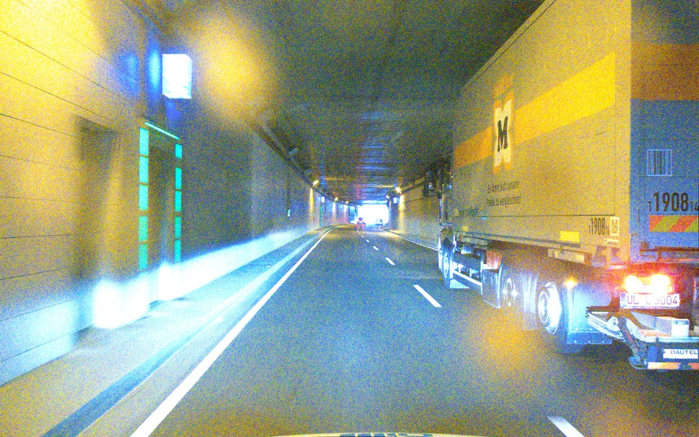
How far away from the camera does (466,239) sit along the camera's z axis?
11.3 m

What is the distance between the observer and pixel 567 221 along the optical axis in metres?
6.20

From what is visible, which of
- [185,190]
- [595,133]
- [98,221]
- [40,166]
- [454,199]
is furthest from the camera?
[454,199]

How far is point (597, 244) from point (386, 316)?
167 inches

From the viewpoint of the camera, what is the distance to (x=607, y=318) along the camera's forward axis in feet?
17.9

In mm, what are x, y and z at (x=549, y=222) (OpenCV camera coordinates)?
(2227, 82, 6733)

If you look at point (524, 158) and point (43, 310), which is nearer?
point (43, 310)

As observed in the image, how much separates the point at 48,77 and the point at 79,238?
149 cm

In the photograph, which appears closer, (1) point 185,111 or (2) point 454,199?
(1) point 185,111

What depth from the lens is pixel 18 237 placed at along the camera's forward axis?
466 cm

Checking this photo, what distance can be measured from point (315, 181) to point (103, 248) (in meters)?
44.8

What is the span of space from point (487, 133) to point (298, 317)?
4.17 meters

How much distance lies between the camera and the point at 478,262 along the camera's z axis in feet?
33.6

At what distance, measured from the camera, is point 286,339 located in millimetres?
7417

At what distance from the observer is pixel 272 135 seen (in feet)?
69.8

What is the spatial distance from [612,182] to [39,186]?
16.2 ft

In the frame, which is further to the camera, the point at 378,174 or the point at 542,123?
the point at 378,174

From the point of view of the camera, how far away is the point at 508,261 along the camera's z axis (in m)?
8.84

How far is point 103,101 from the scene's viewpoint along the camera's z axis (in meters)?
6.24

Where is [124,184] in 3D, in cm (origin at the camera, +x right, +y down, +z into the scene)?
(-295, -38, 751)

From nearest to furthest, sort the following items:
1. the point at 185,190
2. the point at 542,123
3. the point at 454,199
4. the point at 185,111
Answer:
the point at 542,123
the point at 185,111
the point at 185,190
the point at 454,199

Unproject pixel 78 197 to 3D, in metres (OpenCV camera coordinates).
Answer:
(-2.66, -0.16, 5.65)

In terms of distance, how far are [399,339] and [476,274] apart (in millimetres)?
3906
